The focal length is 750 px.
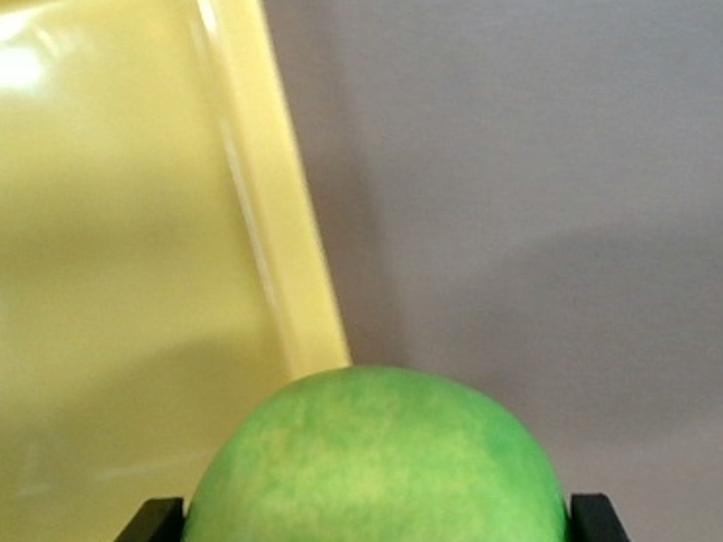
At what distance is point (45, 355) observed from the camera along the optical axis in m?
0.27

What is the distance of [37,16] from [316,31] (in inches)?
3.36

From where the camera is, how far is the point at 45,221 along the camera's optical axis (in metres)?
0.25

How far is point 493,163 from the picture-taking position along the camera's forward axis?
0.25m

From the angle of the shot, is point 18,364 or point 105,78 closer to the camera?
point 105,78

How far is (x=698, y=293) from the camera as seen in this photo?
0.847ft

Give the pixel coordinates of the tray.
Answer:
(33, 223)

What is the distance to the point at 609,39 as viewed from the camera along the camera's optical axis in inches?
9.25

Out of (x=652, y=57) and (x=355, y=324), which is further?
(x=355, y=324)

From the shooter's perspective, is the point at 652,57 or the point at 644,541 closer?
the point at 652,57

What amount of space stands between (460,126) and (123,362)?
0.14 m

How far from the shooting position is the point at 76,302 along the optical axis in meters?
0.26

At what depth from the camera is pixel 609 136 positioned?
0.24 metres

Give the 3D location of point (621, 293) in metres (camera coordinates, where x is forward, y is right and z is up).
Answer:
(0.259, 0.092, -0.008)

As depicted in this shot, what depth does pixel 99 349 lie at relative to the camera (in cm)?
26.6

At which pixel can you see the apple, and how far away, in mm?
(373, 535), 115 mm

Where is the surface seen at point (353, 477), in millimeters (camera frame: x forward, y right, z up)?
(121, -1, -33)

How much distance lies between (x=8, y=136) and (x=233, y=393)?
0.367 feet

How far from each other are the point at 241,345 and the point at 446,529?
0.519ft
